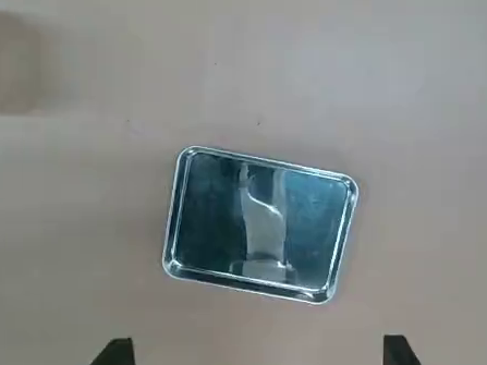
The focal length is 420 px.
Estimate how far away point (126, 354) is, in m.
0.141
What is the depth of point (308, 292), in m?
0.655
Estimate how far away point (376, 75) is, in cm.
59.6
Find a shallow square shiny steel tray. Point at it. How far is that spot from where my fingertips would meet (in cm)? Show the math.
Where the fingertips would meet: pixel (262, 339), depth ≈ 15.6 cm
Shallow square shiny steel tray: pixel (258, 224), depth ≈ 63.5 cm
Forward = object depth − fingertip depth = 63.5 − 15.6 = 47.9 cm
Right of the fingertips ≈ -3.2 cm
Down from the fingertips ≈ -0.4 cm
Total distance = √(forward² + right² + down²) = √(47.9² + (-3.2)² + (-0.4)²) = 48.0 cm
